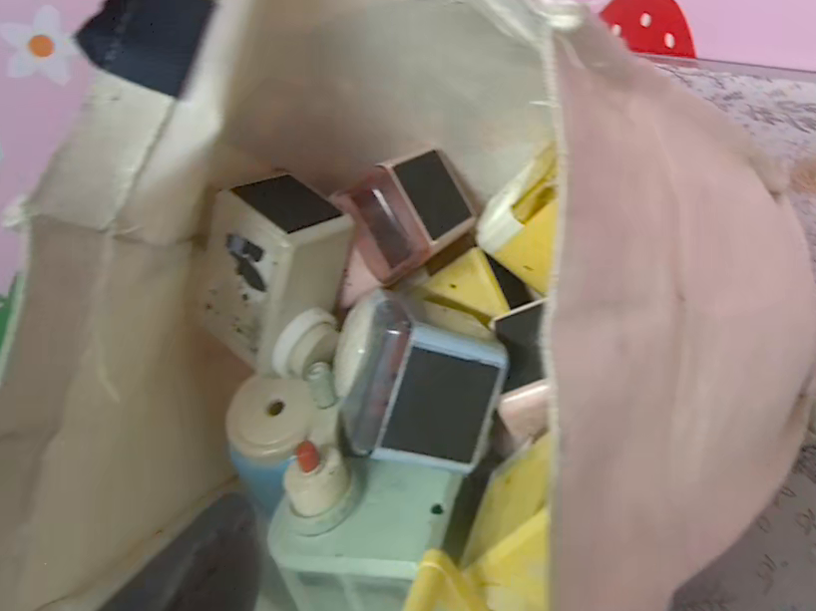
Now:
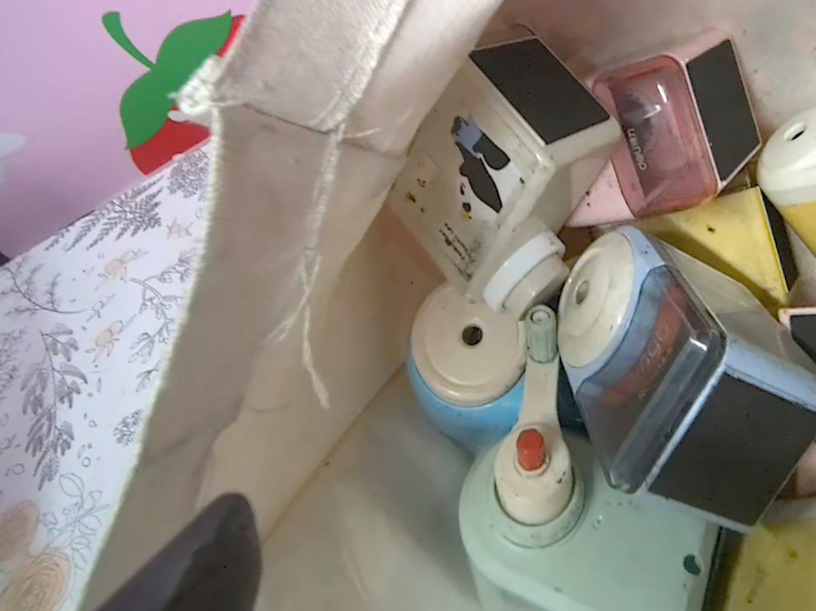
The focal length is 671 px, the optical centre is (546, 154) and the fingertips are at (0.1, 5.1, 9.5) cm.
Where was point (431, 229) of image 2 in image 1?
[226, 326]
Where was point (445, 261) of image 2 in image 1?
[240, 348]
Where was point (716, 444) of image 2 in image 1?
[421, 401]
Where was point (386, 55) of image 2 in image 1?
[138, 179]
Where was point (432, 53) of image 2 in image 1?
[171, 174]
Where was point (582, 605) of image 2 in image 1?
[356, 558]
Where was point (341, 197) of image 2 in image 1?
[121, 272]
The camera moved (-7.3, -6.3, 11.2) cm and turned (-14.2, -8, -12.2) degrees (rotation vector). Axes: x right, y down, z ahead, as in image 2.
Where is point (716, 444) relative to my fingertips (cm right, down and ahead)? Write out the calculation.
Match in image 1: (421, 401)
Lens distortion: small
Without the rotation = (421, 401) rotated by (14.2, 8, 12.2) degrees = (491, 203)
Parallax in y = 203 − 444 = -241 px
Pixels from centre = 203 − 154 = 49 px
Depth = (focal length × move down − pixels from centre × move ahead) / parallax = (671 × (-6.3) − 49 × 11.2) / (-241) = (-4227.3 − 548.8) / (-241) = -4776.1 / (-241) = 19.8 cm
Right of the camera ≈ 5.0 cm
Down from the camera ≈ 8.0 cm
Offset = (right, down, depth) − fingertips = (5.0, 8.0, 19.8) − (0.1, 5.1, 9.5) = (4.9, 2.9, 10.3) cm
Between the fingers? no
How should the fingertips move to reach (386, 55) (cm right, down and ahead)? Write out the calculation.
Match in image 1: (138, 179)
Lens distortion: small
Without the rotation = (138, 179) rotated by (14.2, 8, 12.2) degrees = (266, -59)
Parallax in x = 266 − 386 = -120 px
Pixels from centre = 266 − 546 = -280 px
Depth = (focal length × move right − pixels from centre × move ahead) / parallax = (671 × (-7.3) − (-280) × 11.2) / (-120) = (-4898.3 − (-3136)) / (-120) = -1762.3 / (-120) = 14.7 cm
Right of the camera ≈ -3.5 cm
Down from the camera ≈ -2.0 cm
Offset = (right, down, depth) − fingertips = (-3.5, -2.0, 14.7) − (0.1, 5.1, 9.5) = (-3.6, -7.1, 5.2) cm
Between the fingers? no
